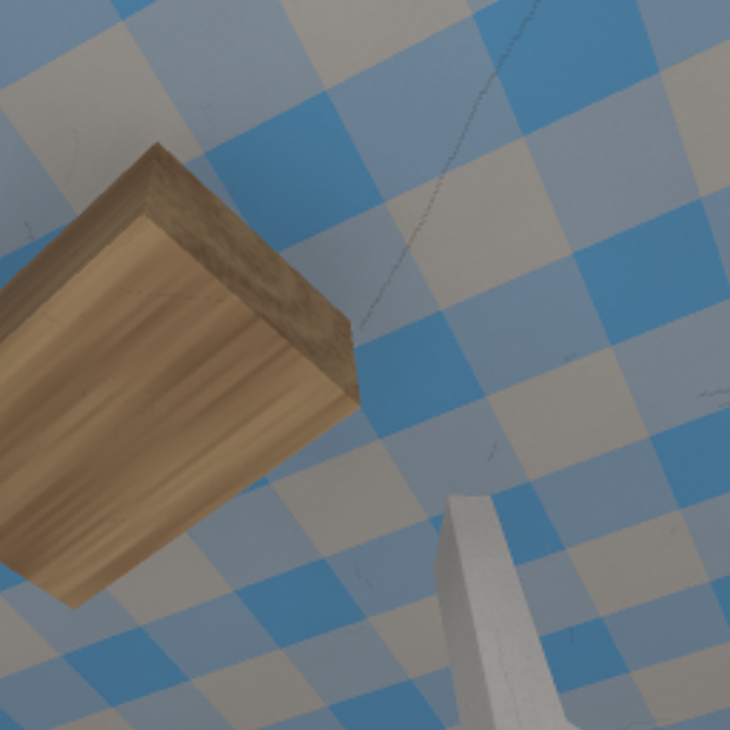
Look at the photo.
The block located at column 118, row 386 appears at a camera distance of 13.3 cm.
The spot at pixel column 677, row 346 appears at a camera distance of 16.3 cm.
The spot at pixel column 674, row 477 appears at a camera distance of 17.9 cm.
